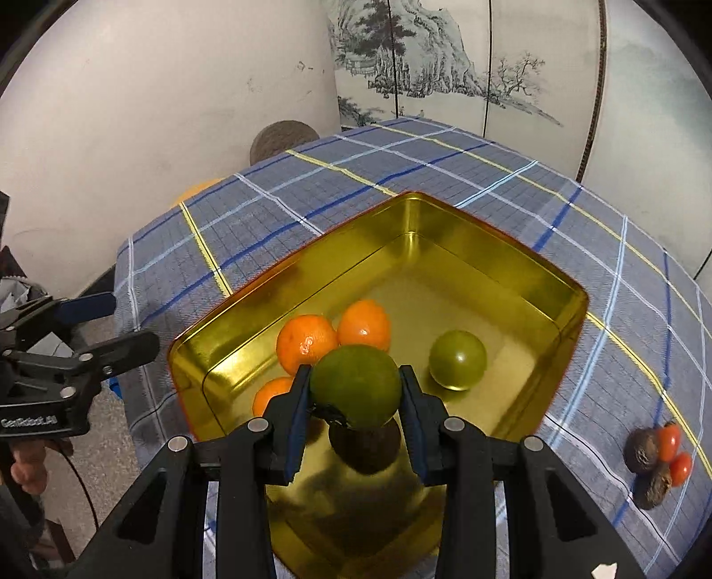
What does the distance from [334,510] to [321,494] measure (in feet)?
0.040

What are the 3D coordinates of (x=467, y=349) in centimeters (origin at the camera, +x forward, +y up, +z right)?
(14.3, -2.7, 6.4)

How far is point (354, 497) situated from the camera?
4.93 inches

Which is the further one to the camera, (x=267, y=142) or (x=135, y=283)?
(x=267, y=142)

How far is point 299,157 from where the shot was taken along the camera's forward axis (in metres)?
0.422

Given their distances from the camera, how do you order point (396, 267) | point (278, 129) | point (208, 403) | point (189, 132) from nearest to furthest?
point (208, 403), point (396, 267), point (189, 132), point (278, 129)

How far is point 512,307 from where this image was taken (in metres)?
0.193

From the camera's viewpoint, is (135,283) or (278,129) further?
(278,129)

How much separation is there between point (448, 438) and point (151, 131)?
1.622 meters

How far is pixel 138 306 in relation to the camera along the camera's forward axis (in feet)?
0.775

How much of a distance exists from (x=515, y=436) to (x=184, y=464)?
0.150 m

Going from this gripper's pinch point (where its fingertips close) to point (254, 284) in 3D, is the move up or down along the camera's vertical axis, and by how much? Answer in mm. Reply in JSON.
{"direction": "up", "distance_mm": 48}

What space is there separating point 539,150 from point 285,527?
103.8 cm

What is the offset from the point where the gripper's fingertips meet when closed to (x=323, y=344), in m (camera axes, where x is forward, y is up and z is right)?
(0.028, 0.012, -0.018)

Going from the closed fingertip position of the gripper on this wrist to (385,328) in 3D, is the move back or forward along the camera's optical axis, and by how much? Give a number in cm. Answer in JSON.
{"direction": "forward", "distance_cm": 3.5}

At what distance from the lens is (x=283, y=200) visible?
1.070ft

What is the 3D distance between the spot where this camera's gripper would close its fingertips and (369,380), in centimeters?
3.7

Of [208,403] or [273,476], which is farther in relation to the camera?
[208,403]

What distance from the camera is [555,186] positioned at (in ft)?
1.069

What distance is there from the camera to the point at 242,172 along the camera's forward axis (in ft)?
1.364

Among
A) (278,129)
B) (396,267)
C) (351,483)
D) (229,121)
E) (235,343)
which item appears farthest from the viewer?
(278,129)

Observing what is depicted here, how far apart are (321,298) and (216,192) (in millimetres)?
308

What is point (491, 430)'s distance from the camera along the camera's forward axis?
0.459ft

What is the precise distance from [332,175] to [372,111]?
1257mm

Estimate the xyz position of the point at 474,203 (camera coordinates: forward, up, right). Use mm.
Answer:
(292, 119, 146)

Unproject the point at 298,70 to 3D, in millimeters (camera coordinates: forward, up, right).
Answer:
(1154, 1362, -324)

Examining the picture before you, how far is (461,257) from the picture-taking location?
0.227 meters
